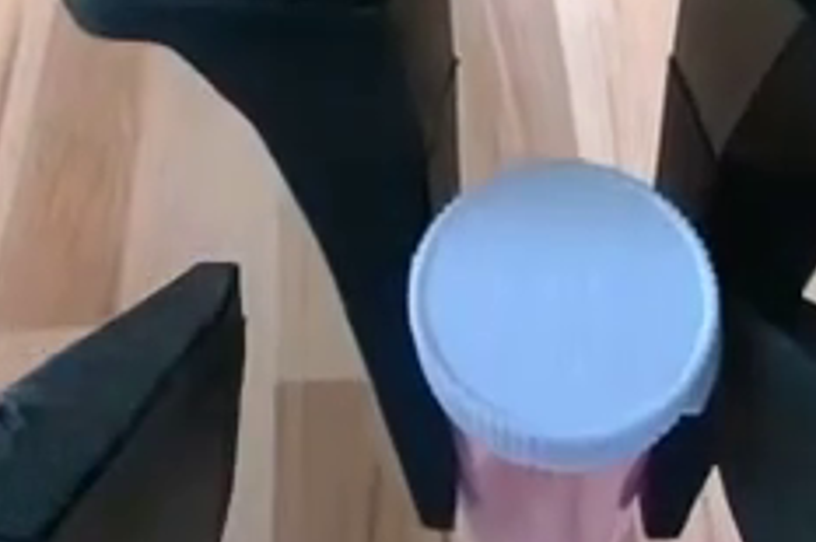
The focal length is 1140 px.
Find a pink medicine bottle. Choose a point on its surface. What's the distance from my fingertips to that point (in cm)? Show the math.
Where the fingertips would meet: at (494, 322), depth ≈ 11.0 cm
Pink medicine bottle: at (565, 375), depth ≈ 9.1 cm
Forward = object depth - fingertip depth = 9.1 - 11.0 = -1.9 cm
Right of the fingertips ≈ 0.4 cm
Down from the fingertips ≈ 0.1 cm
Total distance = √(forward² + right² + down²) = √((-1.9)² + 0.4² + 0.1²) = 1.9 cm
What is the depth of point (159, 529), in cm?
7.7
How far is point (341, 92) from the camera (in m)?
0.098
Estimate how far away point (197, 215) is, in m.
0.330
